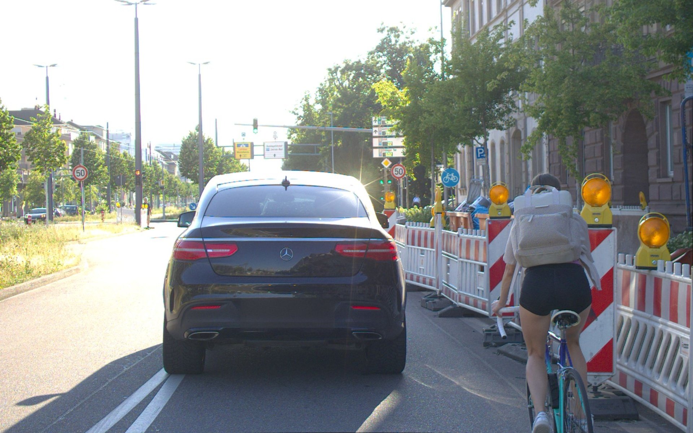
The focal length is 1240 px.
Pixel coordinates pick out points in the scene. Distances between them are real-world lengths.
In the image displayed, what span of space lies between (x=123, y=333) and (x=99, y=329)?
1.43 feet

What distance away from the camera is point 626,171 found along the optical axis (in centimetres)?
3530

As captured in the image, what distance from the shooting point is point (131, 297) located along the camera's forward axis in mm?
18505

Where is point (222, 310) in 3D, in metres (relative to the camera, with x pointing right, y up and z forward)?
(-0.91, -0.73, 9.28)

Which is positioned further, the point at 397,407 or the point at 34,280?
the point at 34,280

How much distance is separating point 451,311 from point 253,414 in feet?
24.0

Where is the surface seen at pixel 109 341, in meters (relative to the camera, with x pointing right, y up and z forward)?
(-2.45, -1.35, 12.94)

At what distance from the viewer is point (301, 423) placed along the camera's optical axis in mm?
8692

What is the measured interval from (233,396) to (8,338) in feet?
15.7

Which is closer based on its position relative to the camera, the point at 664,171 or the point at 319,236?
the point at 319,236

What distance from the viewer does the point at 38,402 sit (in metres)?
9.12

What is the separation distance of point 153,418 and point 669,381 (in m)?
3.45

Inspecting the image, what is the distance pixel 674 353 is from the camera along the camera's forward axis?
7.78 meters

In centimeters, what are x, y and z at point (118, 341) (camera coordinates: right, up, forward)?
(-236, -135, 1294)

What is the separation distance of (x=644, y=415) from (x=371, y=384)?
7.16 feet

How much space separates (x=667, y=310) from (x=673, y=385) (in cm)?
62

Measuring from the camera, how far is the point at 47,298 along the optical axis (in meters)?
18.3

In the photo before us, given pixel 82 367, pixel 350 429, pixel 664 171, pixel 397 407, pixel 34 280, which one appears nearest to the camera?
pixel 350 429

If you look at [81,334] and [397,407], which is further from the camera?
[81,334]

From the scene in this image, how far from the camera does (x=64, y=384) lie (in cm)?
1002

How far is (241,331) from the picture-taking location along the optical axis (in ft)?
30.4

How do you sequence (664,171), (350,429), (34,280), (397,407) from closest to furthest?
(350,429) → (397,407) → (34,280) → (664,171)

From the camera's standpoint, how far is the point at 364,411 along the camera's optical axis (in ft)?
29.1
